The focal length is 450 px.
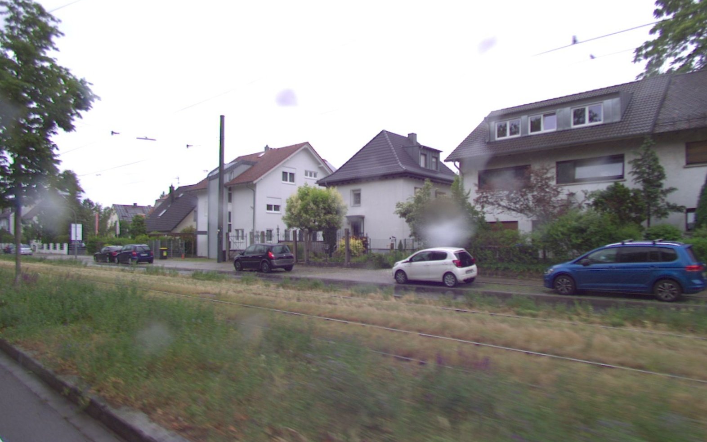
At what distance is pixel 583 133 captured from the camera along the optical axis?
22210mm

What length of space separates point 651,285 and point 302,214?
22358 millimetres

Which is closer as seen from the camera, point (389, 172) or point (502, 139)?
point (502, 139)

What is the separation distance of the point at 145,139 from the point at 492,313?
28242 millimetres

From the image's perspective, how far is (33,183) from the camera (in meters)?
9.90

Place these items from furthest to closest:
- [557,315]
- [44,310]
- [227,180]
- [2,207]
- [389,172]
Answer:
[227,180], [389,172], [2,207], [557,315], [44,310]

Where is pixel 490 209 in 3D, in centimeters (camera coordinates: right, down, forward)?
(787, -65, 2545)

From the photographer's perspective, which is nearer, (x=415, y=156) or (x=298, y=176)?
(x=415, y=156)

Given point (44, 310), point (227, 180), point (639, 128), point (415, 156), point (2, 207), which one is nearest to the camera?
point (44, 310)

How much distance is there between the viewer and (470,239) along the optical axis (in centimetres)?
2035

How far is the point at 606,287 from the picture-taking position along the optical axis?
13.3 m

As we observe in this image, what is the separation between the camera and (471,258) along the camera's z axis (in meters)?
17.7

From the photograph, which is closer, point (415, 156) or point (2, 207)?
point (2, 207)

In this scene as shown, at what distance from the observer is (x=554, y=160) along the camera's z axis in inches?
914

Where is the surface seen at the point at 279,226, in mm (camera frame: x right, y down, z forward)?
(-7072, 535, 42902)

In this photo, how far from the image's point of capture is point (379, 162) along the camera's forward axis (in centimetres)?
3626

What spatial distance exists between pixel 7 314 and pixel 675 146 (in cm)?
2395

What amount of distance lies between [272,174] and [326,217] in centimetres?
1290

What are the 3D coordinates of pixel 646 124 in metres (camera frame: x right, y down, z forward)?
(13.41, -4.28, 20.25)

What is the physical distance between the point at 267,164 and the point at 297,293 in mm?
31220

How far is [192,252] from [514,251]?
35182mm

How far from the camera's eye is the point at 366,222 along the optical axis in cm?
3585

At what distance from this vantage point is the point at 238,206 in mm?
42961
